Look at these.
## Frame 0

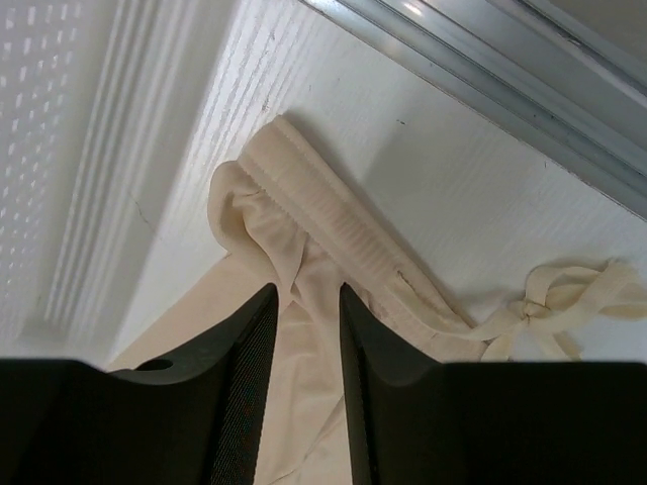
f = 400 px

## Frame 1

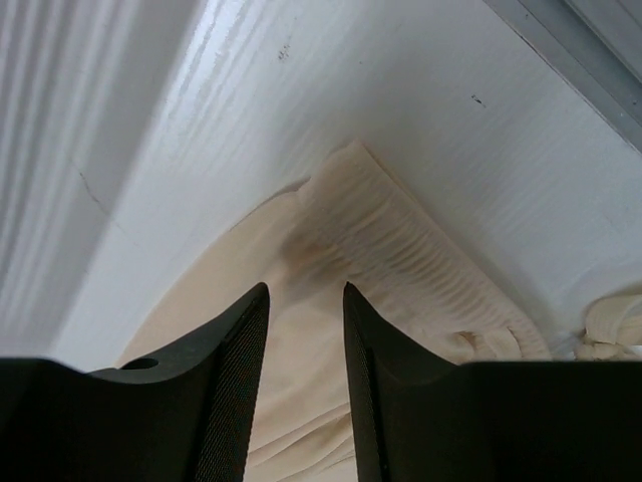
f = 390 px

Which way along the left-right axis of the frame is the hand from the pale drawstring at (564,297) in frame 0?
Left.
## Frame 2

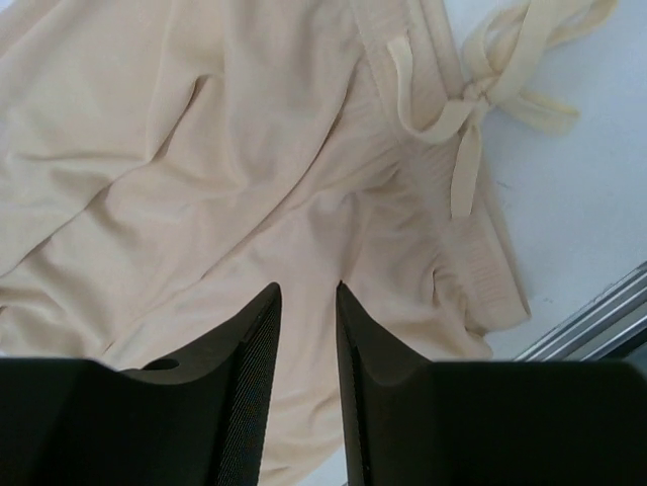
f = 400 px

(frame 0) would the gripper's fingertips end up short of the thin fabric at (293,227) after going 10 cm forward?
No.
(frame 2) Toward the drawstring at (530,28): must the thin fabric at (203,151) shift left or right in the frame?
Right.
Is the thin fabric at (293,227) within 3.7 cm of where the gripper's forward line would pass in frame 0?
Yes.
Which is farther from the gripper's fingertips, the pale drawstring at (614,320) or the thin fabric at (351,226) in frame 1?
The pale drawstring.
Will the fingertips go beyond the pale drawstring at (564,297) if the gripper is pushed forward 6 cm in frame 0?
Yes.
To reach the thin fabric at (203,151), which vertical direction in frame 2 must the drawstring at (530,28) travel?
Down.
